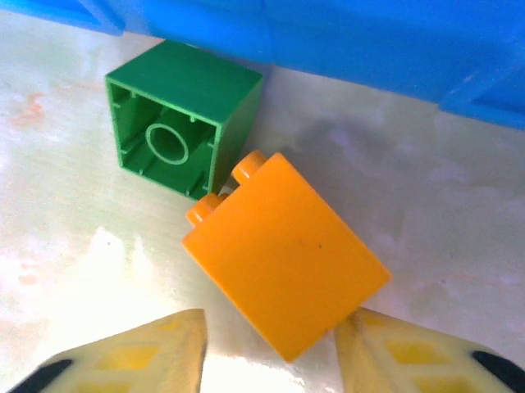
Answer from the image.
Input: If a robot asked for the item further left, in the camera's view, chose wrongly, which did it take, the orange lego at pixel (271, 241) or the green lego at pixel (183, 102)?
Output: the orange lego
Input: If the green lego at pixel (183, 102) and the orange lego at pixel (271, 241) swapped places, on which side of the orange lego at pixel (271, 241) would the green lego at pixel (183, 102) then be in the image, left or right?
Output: right
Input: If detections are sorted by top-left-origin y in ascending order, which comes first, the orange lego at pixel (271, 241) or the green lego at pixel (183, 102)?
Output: the green lego
